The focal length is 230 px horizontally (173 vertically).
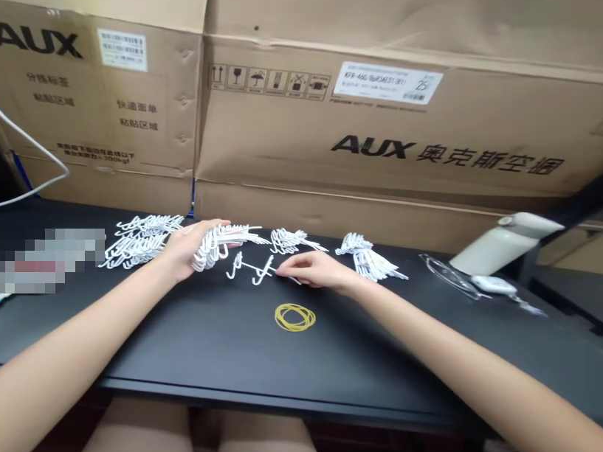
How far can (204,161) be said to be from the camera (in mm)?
418

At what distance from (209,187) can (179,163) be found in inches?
3.34

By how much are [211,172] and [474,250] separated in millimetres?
581

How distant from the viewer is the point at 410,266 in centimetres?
58.3

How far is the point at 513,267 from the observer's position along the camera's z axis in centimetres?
66.9

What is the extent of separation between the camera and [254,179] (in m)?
0.455

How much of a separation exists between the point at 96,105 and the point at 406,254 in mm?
722

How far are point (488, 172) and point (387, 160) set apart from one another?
18.7 centimetres

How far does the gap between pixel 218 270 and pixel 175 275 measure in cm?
9.7

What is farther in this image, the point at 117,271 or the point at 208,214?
the point at 208,214

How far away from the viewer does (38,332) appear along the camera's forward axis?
0.154m

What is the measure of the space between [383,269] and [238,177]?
340 mm

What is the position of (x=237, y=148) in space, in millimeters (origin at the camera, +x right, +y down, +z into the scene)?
(-118, -185, 408)

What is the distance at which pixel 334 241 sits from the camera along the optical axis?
56.6 centimetres

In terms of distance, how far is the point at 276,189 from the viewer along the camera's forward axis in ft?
1.585

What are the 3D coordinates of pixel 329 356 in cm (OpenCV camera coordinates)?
(3.2, 21.5, 29.9)

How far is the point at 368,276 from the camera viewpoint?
44.1 centimetres

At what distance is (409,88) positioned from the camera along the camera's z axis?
40.2 centimetres

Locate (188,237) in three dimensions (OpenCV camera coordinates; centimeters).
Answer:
(-14.1, 1.8, 26.6)
